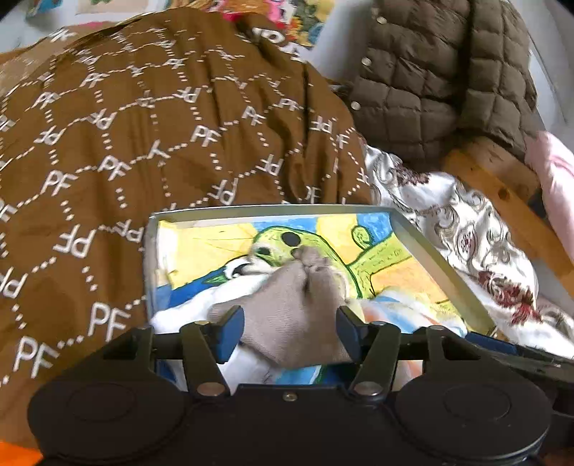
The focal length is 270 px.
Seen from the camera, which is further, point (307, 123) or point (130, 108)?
point (307, 123)

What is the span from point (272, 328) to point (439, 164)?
0.57 meters

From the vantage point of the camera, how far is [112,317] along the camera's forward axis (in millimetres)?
162

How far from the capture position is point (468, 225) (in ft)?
1.32

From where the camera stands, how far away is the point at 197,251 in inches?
10.30

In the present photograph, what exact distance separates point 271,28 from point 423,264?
530 mm

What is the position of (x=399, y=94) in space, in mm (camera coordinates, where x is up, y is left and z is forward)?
(363, -255, 527)

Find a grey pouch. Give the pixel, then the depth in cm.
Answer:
(297, 305), 20.6 cm

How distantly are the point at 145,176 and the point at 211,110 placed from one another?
0.13m

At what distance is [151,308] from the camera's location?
17.6 centimetres

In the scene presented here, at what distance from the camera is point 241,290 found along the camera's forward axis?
0.700 ft

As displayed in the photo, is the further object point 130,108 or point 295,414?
point 130,108

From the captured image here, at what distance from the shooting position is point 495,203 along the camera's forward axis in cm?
42.5

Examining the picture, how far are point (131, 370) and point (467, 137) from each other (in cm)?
67.7

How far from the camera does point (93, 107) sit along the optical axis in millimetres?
218

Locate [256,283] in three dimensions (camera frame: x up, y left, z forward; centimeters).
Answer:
(-3.2, 3.1, 23.0)

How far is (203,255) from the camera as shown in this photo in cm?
26.2

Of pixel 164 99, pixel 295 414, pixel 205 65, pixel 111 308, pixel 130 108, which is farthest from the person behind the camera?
pixel 205 65
